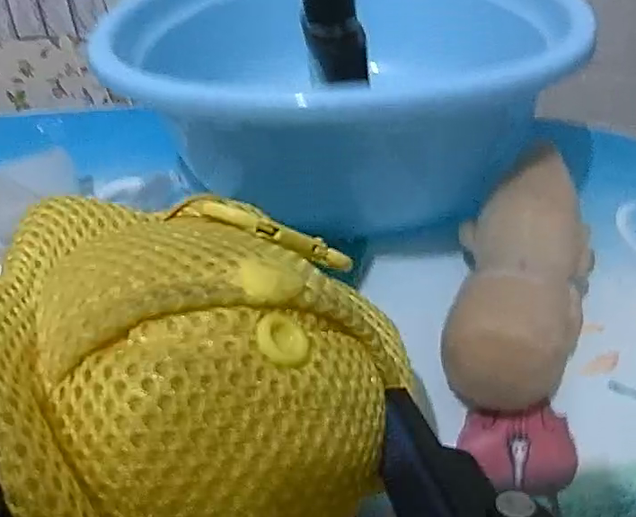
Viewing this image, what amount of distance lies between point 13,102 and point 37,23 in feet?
0.71

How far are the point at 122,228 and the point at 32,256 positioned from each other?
0.063ft

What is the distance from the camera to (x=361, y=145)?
20.0 centimetres

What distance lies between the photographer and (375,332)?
0.11m

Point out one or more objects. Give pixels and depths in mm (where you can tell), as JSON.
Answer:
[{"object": "yellow-netted plush", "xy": [163, 398], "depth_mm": 83}, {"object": "basin", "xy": [343, 127]}]

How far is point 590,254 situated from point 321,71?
139 millimetres

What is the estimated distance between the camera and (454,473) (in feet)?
0.28

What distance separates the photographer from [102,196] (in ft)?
1.00

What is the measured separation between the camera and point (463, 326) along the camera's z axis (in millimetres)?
169

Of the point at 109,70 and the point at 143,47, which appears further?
the point at 143,47

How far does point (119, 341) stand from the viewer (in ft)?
0.28

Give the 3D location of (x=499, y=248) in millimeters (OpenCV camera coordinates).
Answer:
(66, -3, 193)

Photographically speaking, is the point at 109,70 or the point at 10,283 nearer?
the point at 10,283

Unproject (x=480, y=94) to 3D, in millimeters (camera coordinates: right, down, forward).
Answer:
(54, -52, 170)

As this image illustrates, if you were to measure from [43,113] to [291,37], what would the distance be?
0.21m

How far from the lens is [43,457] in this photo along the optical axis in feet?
0.25

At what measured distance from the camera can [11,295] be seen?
0.297ft

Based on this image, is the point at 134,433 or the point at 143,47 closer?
the point at 134,433
